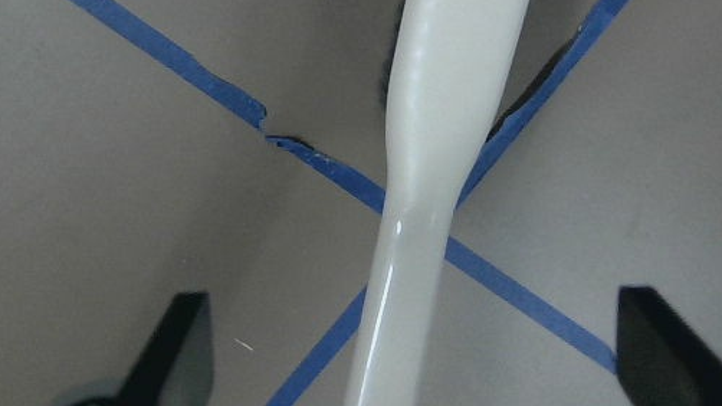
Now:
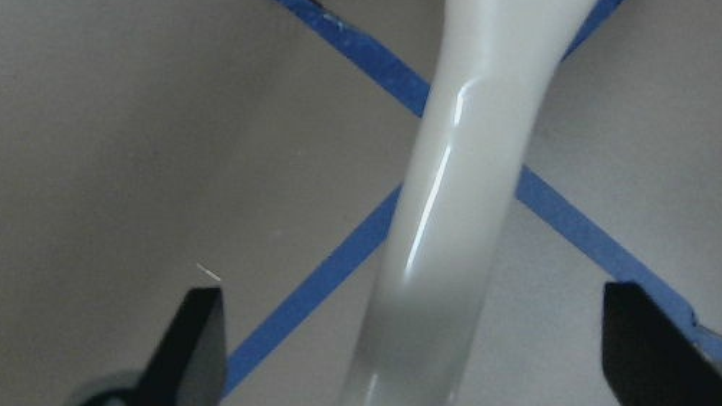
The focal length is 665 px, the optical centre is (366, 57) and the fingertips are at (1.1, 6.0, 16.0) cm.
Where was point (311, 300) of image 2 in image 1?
[321, 361]
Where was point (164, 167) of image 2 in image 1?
[208, 270]
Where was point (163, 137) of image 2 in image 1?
[206, 249]
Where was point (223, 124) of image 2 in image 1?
[249, 236]
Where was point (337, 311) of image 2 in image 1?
[341, 369]
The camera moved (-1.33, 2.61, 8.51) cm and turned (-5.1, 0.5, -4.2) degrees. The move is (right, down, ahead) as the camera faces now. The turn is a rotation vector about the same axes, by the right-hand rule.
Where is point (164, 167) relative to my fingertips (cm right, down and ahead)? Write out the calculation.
Same point in image 1: (208, 270)
Lens distortion: small
Without the rotation = (208, 270) rotated by (5.1, -0.5, 4.2) degrees = (193, 195)
Disparity in x = 193 - 164 = 29 px
Pixels from centre = 193 - 366 = -173 px
Depth = (focal length * move right - pixels from centre * move ahead) / disparity = (665 * (-1.33) - (-173) * 8.51) / 29 = (-884.45 - (-1472.23)) / 29 = 587.78 / 29 = 20.3 cm
Right of the camera = (x - centre x) * depth / focal length = (164 - 366) * 20.3 / 665 = -6.2 cm
Down from the camera = (y - centre y) * depth / focal length = (167 - 57) * 20.3 / 665 = 3.4 cm
From the fingertips = (right, down, depth) - fingertips = (-6.2, 3.4, 20.3) - (1.1, 6.0, 16.0) = (-7.3, -2.6, 4.3) cm
Between the fingers? no
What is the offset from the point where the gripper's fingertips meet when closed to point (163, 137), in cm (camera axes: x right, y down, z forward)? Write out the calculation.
Same point in image 1: (206, 249)
Lens distortion: small
Without the rotation = (206, 249) rotated by (5.1, -0.5, 4.2) degrees = (192, 175)
Disparity in y = 175 - 137 = 38 px
Pixels from centre = 175 - 57 = 118 px
Depth = (focal length * move down - pixels from centre * move ahead) / disparity = (665 * 2.61 - 118 * 8.51) / 38 = (1735.65 - 1004.18) / 38 = 731.47 / 38 = 19.2 cm
Right of the camera = (x - centre x) * depth / focal length = (163 - 366) * 19.2 / 665 = -5.9 cm
Down from the camera = (y - centre y) * depth / focal length = (137 - 57) * 19.2 / 665 = 2.3 cm
From the fingertips = (right, down, depth) - fingertips = (-5.9, 2.3, 19.2) - (1.1, 6.0, 16.0) = (-7.0, -3.7, 3.2) cm
Between the fingers? no
